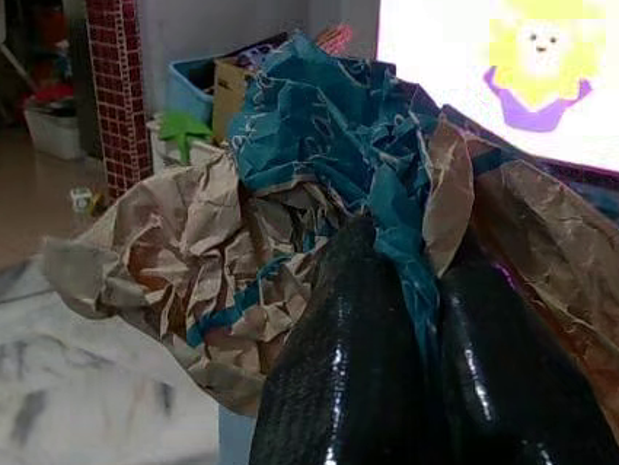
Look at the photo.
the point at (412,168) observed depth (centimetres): 9
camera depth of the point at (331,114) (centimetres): 12
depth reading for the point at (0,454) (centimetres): 119
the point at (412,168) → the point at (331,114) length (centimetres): 3
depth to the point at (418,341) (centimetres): 7
